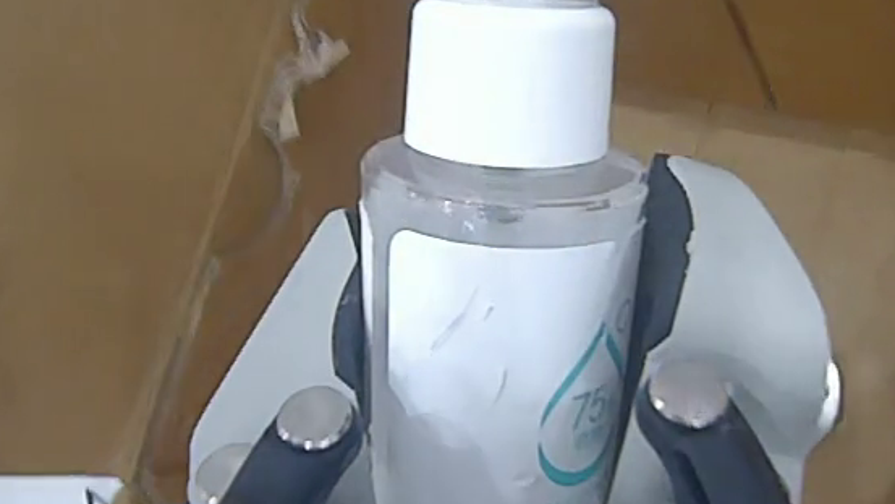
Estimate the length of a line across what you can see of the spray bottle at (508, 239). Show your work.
Actual size ≈ 3.8 cm
Opposite edges: (364, 239), (638, 239)
Apparent size = 638 − 364 = 274 px
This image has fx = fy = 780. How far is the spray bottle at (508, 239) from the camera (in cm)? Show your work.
Depth = focal length × actual size / apparent size = 780 × 3.8 / 274 = 10.8 cm
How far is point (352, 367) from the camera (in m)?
0.11
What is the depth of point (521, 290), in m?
0.10
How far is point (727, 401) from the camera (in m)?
0.09
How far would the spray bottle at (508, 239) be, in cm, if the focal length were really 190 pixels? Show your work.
Depth = focal length × actual size / apparent size = 190 × 3.8 / 274 = 2.6 cm
